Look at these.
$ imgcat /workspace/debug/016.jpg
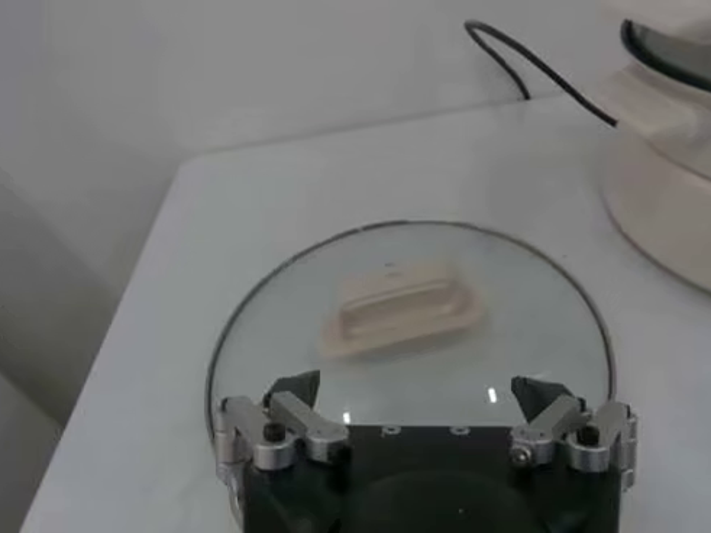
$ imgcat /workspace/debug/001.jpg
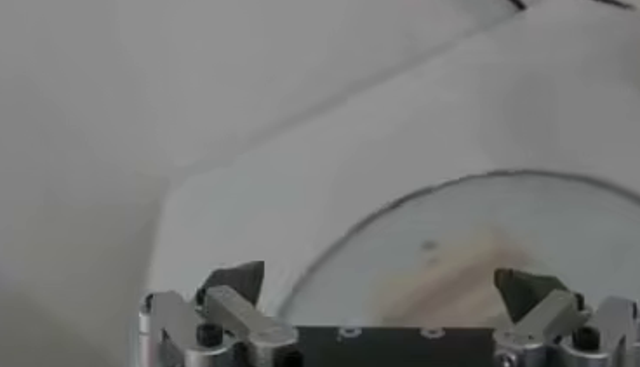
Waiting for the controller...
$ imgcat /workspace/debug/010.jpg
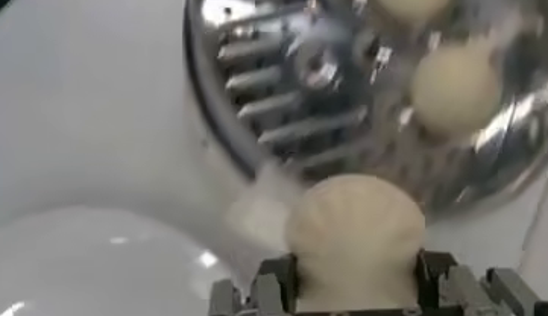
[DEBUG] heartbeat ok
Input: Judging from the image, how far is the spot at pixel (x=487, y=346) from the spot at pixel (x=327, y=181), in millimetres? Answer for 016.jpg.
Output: 280 millimetres
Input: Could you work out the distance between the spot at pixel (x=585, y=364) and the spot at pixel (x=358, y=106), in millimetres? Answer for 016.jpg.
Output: 425 millimetres
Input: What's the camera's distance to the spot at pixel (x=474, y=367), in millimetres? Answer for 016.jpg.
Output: 319 millimetres
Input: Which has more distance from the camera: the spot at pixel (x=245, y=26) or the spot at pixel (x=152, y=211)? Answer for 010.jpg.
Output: the spot at pixel (x=152, y=211)
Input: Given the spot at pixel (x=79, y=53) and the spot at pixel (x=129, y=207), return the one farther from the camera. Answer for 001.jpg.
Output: the spot at pixel (x=129, y=207)
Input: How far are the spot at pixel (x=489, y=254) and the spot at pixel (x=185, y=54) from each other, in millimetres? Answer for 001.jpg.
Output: 405 millimetres
